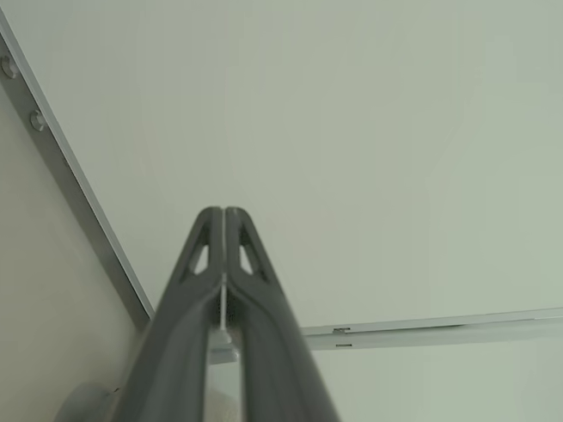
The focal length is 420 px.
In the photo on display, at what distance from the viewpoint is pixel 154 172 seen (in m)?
0.704

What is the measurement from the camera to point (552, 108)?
0.609 metres

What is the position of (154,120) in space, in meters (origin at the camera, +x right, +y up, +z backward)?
(-0.202, 0.147, -0.649)

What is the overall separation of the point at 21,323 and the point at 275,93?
1.775 ft

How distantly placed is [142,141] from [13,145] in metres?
0.225

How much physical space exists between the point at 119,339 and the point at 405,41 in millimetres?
797

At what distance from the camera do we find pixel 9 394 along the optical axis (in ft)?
1.885

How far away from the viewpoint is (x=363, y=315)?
2.917 feet

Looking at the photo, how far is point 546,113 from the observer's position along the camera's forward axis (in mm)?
614

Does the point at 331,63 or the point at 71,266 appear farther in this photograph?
the point at 71,266

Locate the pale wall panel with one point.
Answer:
(391, 73)

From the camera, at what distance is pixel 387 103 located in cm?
62.3

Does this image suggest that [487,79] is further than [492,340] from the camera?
No

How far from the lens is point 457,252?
2.544 ft

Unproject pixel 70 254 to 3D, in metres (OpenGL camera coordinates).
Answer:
(-0.405, -0.086, -0.763)

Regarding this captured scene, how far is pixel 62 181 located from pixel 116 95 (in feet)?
0.834

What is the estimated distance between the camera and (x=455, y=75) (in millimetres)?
593

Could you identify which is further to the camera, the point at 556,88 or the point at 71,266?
the point at 71,266
